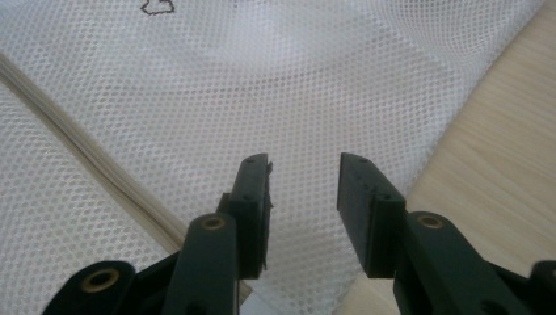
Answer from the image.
Camera distance of the spot at pixel (379, 93)? Use centimetres. Answer: 20.6 centimetres
Camera distance of the spot at pixel (50, 129)? Use centimetres. Answer: 18.9 centimetres
Camera distance of the spot at pixel (58, 202)? Use centimetres. Answer: 16.4 centimetres
Camera distance of the spot at pixel (114, 66)? Use centimetres. Answer: 20.6 centimetres
Camera distance of the spot at pixel (513, 208)? Use centimetres. Answer: 17.6 centimetres
Camera distance of the spot at pixel (308, 99)? Use centimetres. Answer: 20.5 centimetres
Judging from the image, how far is the spot at pixel (50, 129) from the spot at pixel (379, 93)? Use centimetres. Answer: 22.8 centimetres
If you measured straight from the spot at pixel (58, 202) to the spot at pixel (308, 99) with a ruler, what would you get? Use centimetres. Answer: 16.9 centimetres
